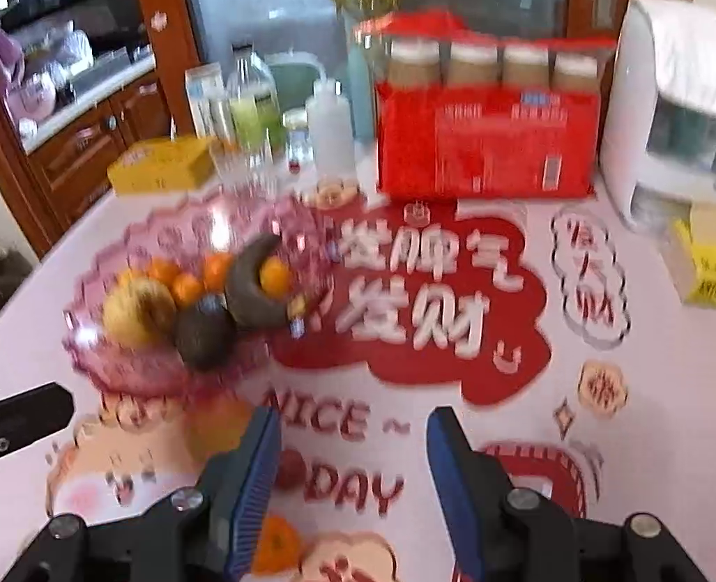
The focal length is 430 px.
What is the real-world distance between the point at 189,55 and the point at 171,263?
44.8cm

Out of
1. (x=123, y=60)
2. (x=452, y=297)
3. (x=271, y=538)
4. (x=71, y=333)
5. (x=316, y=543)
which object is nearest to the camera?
(x=271, y=538)

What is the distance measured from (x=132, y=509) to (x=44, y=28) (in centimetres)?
218.7

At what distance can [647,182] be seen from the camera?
1.341ft

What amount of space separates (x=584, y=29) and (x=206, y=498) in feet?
2.227

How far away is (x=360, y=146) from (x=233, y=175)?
209 millimetres

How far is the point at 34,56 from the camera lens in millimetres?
1171

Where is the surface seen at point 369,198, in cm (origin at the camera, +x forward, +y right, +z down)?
(55.1, 1.6, -12.2)

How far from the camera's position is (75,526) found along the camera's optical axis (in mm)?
61

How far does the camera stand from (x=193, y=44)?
61.5 cm

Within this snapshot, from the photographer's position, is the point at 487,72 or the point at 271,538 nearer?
the point at 271,538

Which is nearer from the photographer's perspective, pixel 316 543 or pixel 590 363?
pixel 316 543

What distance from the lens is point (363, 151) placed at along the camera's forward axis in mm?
649

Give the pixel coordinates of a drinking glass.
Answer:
[240,169]

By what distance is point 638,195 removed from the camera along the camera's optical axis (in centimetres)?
43.2

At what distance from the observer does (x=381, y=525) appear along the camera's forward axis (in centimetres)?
26.9

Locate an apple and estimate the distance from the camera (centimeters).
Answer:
(219, 422), 27.1 centimeters

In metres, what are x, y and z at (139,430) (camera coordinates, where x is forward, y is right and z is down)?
(0.333, -0.197, 0.124)

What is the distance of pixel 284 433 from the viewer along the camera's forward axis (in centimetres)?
32.7

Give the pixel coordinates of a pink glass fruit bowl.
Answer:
(100, 342)
